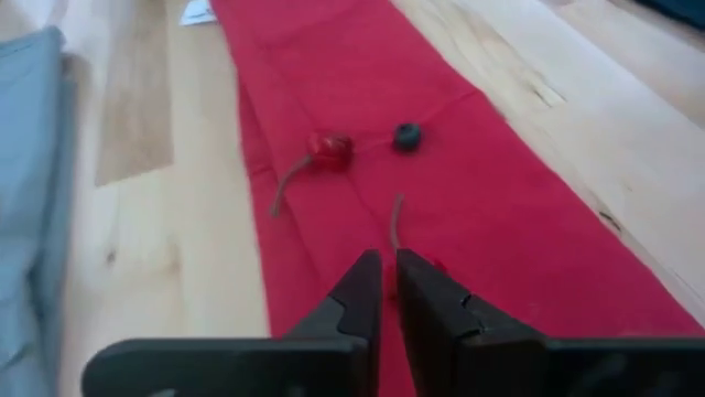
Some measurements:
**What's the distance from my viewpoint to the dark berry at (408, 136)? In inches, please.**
7.0 inches

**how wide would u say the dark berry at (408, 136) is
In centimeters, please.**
1.4 centimeters

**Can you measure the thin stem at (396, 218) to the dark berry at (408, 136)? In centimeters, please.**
4.5 centimeters

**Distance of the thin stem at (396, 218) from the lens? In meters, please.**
0.159 meters

